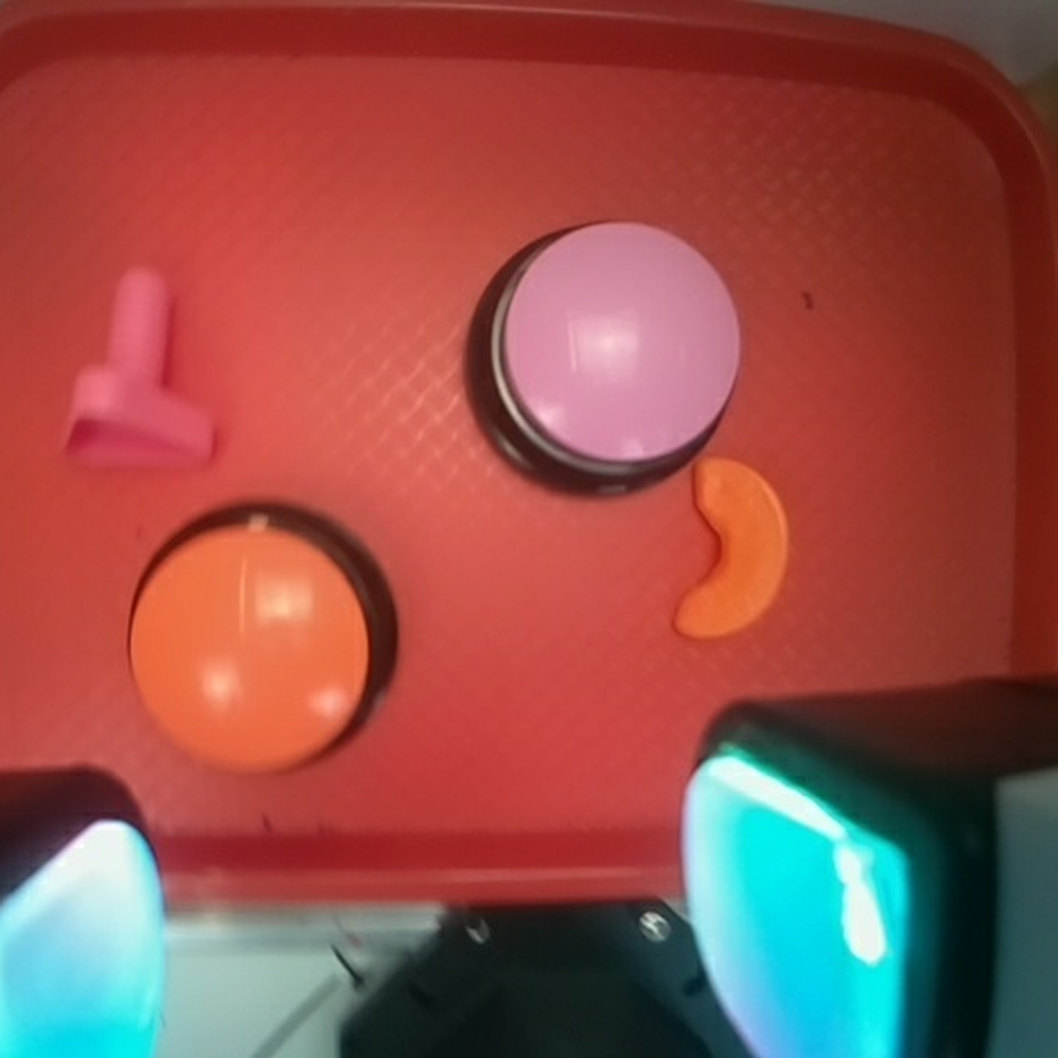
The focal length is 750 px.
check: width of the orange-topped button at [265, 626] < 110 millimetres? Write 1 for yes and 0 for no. 1
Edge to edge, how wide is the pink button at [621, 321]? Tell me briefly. Probably around 71 millimetres.
